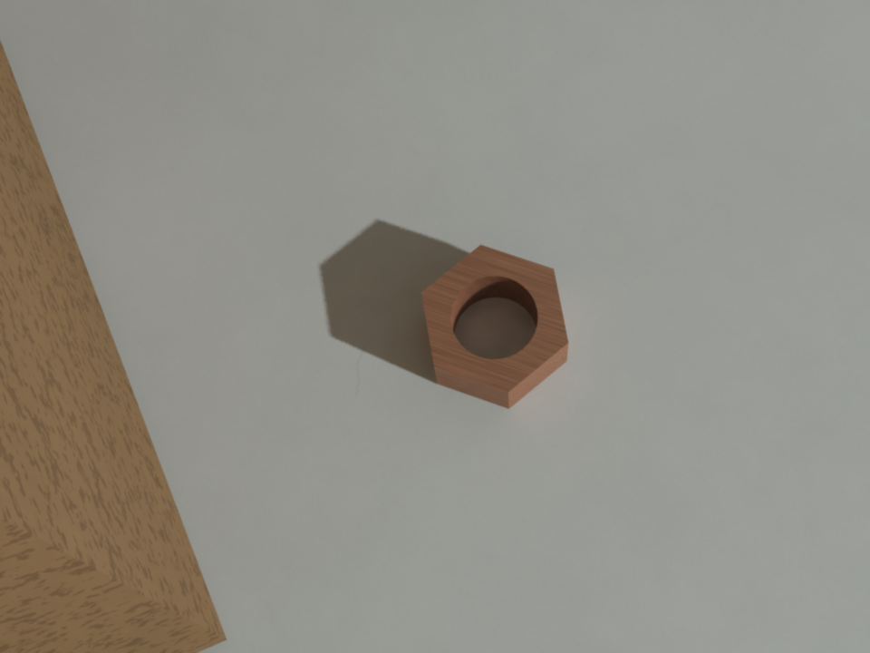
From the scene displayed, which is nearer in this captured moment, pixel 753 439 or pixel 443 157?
pixel 753 439

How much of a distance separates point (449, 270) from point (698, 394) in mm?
67

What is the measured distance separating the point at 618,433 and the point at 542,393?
0.021m

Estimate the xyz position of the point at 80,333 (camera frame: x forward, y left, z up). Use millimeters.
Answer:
(352, 77, -1)

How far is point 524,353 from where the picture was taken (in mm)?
377

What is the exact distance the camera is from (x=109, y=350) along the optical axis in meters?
0.385

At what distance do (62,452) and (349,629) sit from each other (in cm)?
12.2

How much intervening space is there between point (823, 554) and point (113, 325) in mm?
181

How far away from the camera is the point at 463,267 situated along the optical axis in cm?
38.4

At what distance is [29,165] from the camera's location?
1.253 ft

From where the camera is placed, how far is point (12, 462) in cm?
23.6

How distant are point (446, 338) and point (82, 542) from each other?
0.136 m

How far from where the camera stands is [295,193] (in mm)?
410

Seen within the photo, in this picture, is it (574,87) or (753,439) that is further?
(574,87)

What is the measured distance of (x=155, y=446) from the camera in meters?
0.393

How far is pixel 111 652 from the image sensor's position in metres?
0.335

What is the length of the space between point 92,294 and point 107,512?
0.115m

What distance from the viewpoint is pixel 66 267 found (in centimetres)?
37.3

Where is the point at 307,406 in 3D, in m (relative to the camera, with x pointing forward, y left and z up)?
(0.394, 0.031, -0.020)

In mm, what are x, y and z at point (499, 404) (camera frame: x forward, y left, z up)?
(389, -16, -19)
